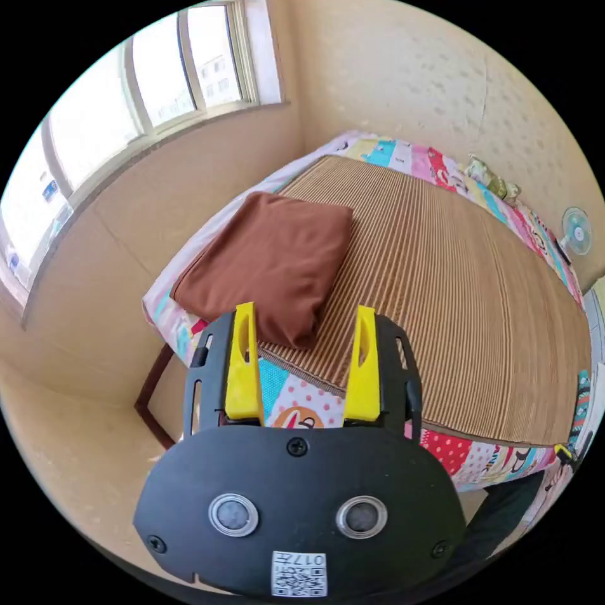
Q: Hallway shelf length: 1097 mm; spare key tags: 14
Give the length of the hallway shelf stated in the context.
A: 1097 mm
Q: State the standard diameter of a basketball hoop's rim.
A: 18 inches (about 46 cm)
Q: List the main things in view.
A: A bed, a colorful patterned sheet, a brown striped mat, a folded reddish-brown cloth, a window, a small fan and a black and yellow gripper are in view.
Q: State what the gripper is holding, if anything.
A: Nothing; its jaws are open and empty.
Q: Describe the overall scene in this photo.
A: A black gripper with yellow fingertips is in front of a bed in a bright room with pale walls and a window. The bed has a colorful patchwork-patterned sheet with a brown striped mat over it, and a folded reddish-brown cloth lies on top. A small fan is visible near the wall on the right.
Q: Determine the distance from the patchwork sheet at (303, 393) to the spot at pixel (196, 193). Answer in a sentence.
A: Taking depth into account, the patchwork sheet at (303, 393) and the spot at pixel (196, 193) are 125.1 cm apart.
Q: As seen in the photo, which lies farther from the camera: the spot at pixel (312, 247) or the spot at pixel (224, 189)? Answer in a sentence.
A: Between the spot at pixel (312, 247) and the spot at pixel (224, 189), the more distant from the lens is the spot at pixel (224, 189).
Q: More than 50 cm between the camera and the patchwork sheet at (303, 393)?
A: no
